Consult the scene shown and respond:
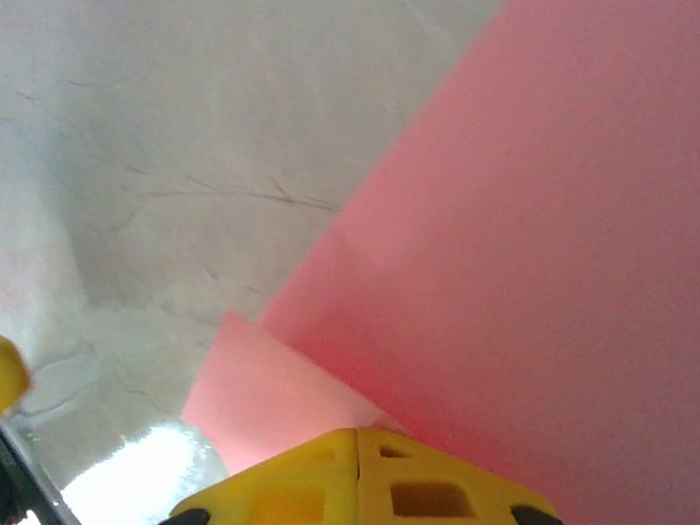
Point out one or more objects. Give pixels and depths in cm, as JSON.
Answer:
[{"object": "paper", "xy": [553, 223], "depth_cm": 7.3}]

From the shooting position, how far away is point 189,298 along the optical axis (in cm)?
14.5

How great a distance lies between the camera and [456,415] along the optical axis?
9.2cm

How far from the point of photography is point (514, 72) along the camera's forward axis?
7.1 cm

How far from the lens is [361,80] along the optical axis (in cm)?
8.8

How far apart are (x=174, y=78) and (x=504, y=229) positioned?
0.09 m

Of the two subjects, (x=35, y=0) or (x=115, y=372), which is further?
(x=115, y=372)

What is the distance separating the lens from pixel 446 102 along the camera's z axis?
3.11 inches

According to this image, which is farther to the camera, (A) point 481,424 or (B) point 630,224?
(A) point 481,424

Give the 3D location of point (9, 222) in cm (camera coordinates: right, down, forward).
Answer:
(-16.7, -2.0, 23.6)

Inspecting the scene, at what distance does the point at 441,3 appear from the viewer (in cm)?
7.6

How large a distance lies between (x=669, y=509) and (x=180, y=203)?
0.13 m

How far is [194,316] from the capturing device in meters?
0.14

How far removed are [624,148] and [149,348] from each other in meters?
0.16

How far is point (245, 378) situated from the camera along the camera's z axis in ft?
0.44

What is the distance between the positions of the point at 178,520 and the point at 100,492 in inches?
9.22

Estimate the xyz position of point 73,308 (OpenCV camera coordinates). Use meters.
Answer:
(-0.120, 0.020, 0.208)
